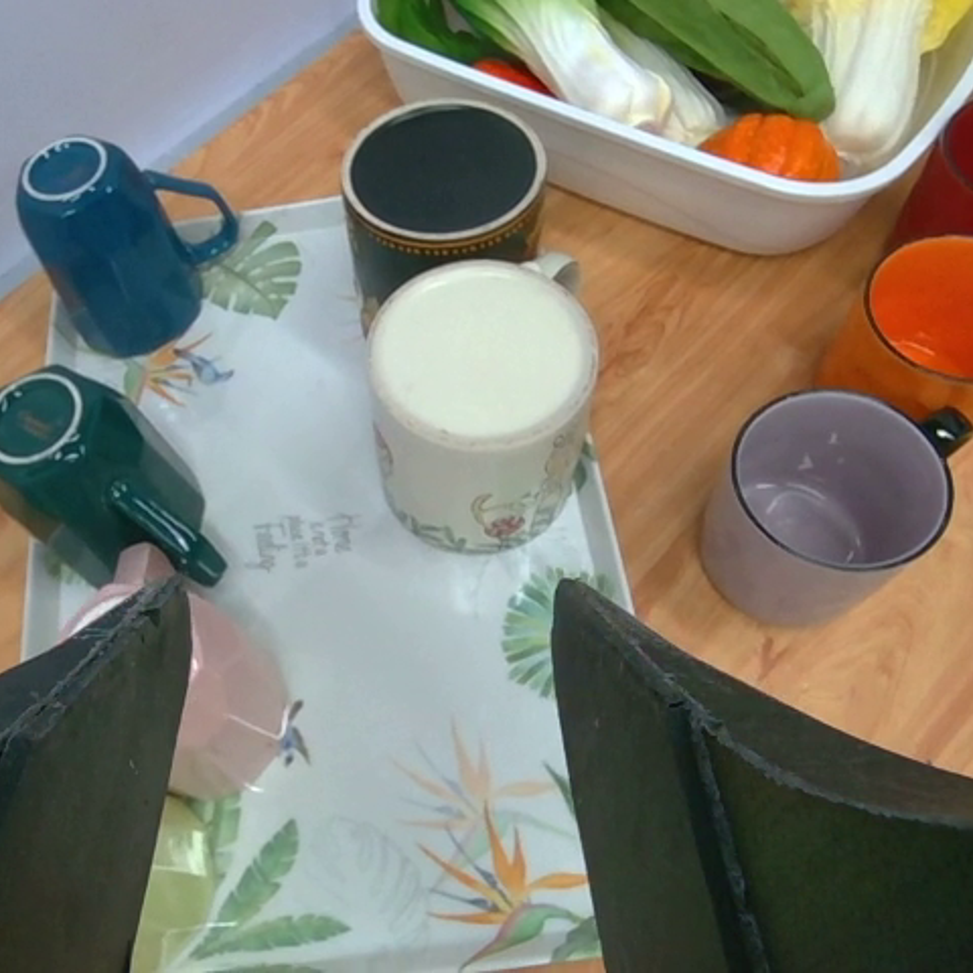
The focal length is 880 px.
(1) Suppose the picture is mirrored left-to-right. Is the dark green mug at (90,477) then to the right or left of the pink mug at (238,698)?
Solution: right
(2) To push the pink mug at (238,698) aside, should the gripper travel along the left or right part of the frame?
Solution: left
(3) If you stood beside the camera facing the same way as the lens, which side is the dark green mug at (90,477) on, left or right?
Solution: left
